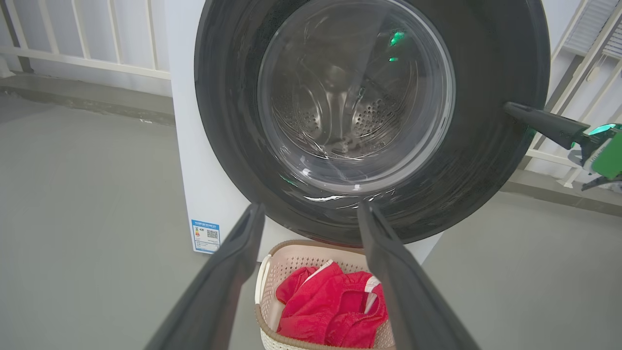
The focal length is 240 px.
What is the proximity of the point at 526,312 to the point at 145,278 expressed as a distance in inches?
41.75

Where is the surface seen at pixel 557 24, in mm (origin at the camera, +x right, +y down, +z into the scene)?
(311, -208, 277)

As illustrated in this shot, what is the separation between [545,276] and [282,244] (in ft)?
3.397

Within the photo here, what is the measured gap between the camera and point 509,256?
913 mm

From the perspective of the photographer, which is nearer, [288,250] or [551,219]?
[288,250]

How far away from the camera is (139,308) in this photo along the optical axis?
450 mm

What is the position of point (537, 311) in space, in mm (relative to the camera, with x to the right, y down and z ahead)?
(713, 396, 711)

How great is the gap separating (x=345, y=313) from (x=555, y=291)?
35.16 inches

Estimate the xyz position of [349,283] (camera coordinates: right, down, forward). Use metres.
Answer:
(0.077, 0.203, 0.495)

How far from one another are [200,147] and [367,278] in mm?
432

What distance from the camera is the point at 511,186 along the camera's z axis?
1.341 metres

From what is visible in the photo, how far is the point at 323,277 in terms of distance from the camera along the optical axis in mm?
529

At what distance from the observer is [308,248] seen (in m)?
0.532

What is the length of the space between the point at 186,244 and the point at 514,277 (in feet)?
3.555

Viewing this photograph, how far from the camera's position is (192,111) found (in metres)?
0.408

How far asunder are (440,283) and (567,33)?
0.653m

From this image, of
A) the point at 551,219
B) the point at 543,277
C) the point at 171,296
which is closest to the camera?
the point at 171,296

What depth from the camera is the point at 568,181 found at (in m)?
1.280

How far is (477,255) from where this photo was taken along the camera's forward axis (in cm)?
87.0

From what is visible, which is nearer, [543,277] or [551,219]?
[543,277]

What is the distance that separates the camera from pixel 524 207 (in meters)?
1.298

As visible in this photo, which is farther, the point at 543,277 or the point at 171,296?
the point at 543,277

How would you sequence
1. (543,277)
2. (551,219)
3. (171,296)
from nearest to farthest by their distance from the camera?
(171,296) → (543,277) → (551,219)
